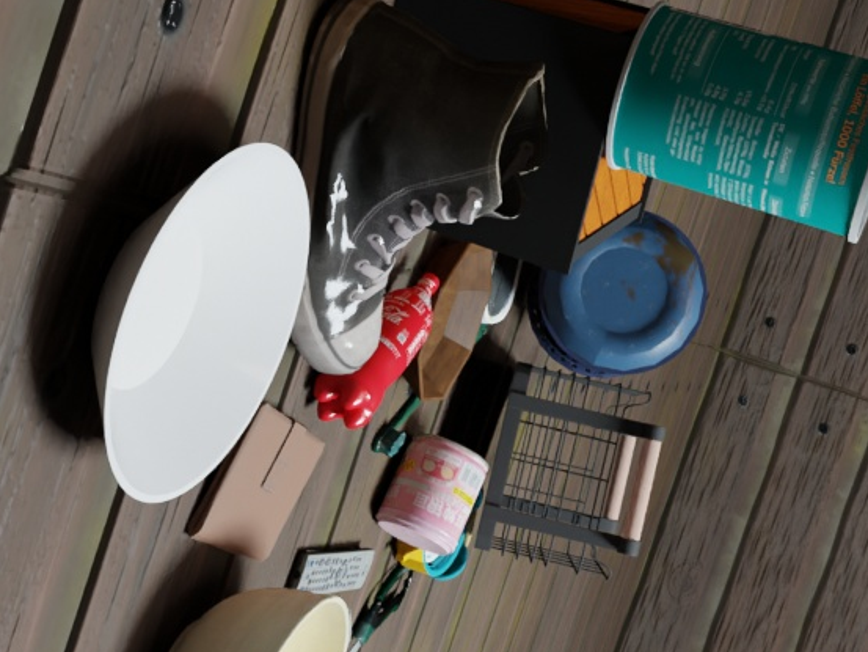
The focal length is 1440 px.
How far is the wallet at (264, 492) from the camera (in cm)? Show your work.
Edges: (291, 418), (222, 550)
True span across the line of sight: about 8.9 cm
Span in the image = sqrt((291 - 222)^2 + (550 - 418)^2) = 149 px
Depth = focal length * true span / span in the image = 1440 * 8.9 / 149 = 86.0 cm
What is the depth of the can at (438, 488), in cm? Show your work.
Edges: (455, 442), (409, 546)
True span across the line of sight: about 8.9 cm
Span in the image = sqrt((455 - 409)^2 + (546 - 442)^2) = 114 px
Depth = focal length * true span / span in the image = 1440 * 8.9 / 114 = 112.4 cm
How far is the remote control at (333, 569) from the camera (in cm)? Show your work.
Edges: (294, 571), (371, 571)
True span across the line of sight: about 5.6 cm
Span in the image = 371 - 294 = 77 px
Depth = focal length * true span / span in the image = 1440 * 5.6 / 77 = 104.7 cm
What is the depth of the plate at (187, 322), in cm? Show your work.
Edges: (262, 142), (140, 502)
True span across the line of sight: about 17.7 cm
Span in the image = sqrt((262 - 140)^2 + (502 - 142)^2) = 380 px
Depth = focal length * true span / span in the image = 1440 * 17.7 / 380 = 67.1 cm
